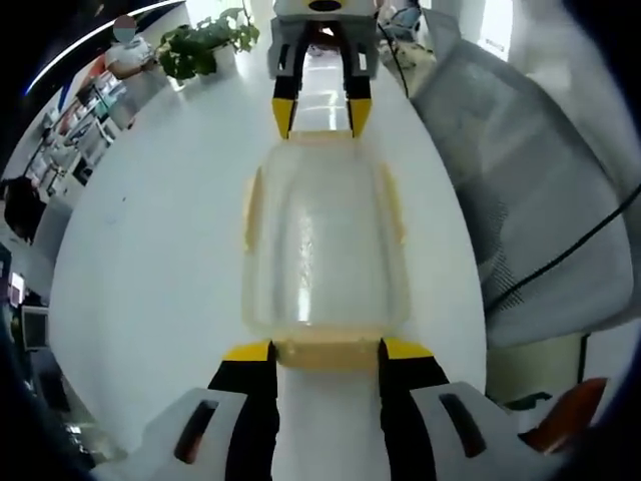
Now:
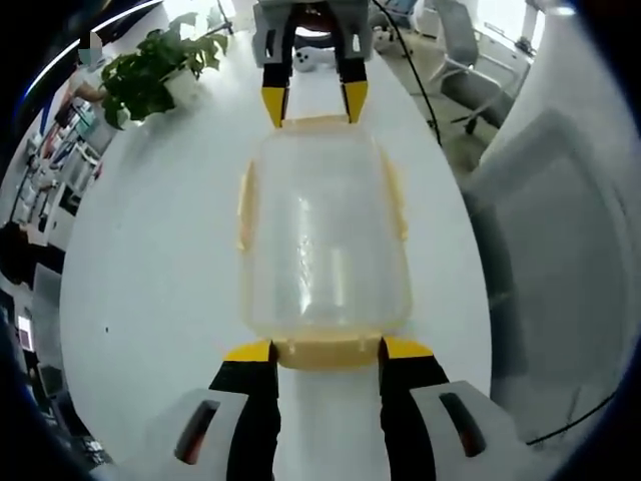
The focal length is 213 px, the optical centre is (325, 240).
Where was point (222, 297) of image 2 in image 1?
[247, 137]
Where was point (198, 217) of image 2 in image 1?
[237, 112]
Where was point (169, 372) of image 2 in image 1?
[180, 194]
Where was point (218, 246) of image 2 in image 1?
[250, 119]
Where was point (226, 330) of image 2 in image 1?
[245, 150]
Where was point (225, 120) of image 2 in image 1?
[258, 77]
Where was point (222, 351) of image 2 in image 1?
[237, 162]
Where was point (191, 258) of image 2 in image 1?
[228, 127]
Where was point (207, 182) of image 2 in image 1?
[245, 100]
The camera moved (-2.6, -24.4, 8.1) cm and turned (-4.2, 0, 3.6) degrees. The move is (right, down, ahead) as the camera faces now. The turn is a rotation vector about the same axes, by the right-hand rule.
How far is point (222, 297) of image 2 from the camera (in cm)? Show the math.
Same point in image 1: (247, 137)
Lens distortion: too large to triangulate
Depth by eye ~ 20.8 cm
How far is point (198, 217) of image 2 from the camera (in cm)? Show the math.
Same point in image 1: (237, 112)
Lens distortion: too large to triangulate
Depth by eye ~ 25.0 cm
